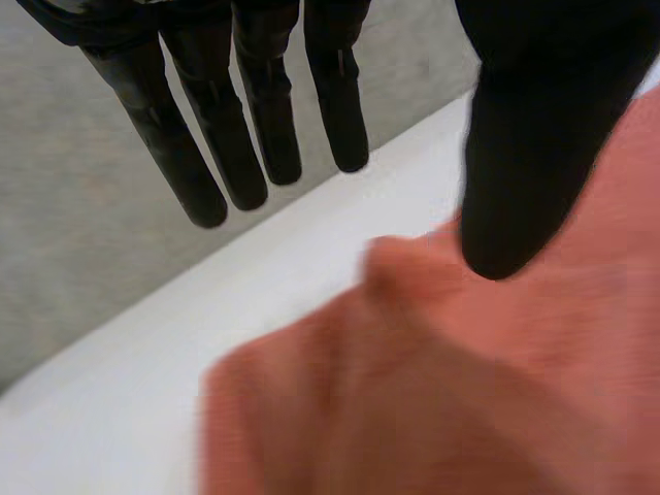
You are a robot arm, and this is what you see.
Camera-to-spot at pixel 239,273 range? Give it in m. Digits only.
0.452
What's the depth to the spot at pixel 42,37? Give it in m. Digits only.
0.475
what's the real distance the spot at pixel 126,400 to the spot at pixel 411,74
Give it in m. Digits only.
0.604
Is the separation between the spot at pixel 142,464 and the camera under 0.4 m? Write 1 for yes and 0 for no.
1
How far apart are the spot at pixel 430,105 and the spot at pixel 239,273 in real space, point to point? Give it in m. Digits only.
0.444
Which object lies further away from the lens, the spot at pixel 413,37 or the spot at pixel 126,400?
spot at pixel 413,37
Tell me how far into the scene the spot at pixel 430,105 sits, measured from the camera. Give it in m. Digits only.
0.679
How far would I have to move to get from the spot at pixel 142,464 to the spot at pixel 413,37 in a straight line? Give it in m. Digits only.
0.666
